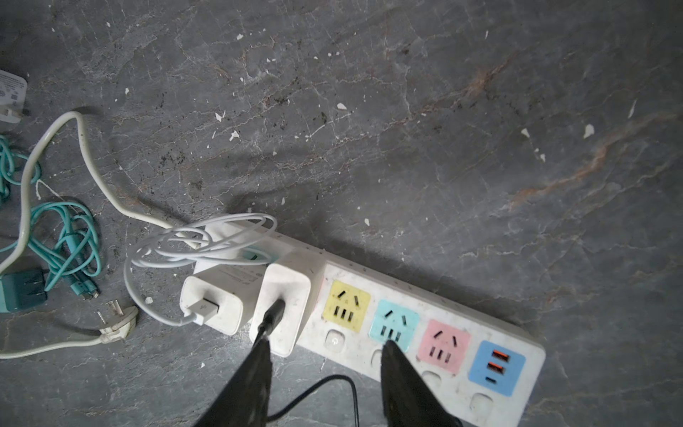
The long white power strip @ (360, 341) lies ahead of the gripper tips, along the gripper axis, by 0.075 meters.
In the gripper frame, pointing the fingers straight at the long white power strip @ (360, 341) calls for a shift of 0.026 meters right and 0.095 meters down.
